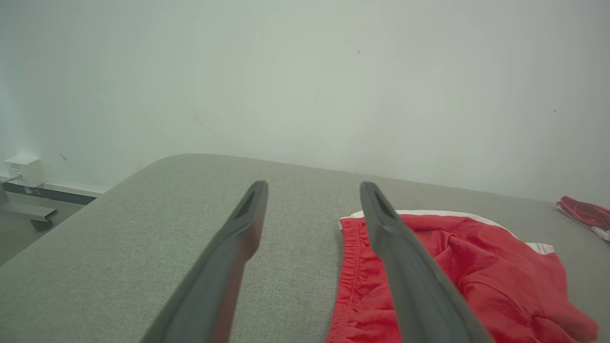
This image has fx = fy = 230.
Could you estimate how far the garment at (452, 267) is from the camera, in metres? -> It's roughly 0.251 metres from the lens.
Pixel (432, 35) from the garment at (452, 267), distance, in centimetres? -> 54.9 centimetres
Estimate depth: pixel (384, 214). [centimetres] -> 8.7 centimetres or so.
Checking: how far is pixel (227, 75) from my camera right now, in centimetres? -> Depth: 59.4 centimetres.
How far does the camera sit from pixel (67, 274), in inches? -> 8.6 inches, roughly.
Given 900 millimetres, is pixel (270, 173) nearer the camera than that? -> yes
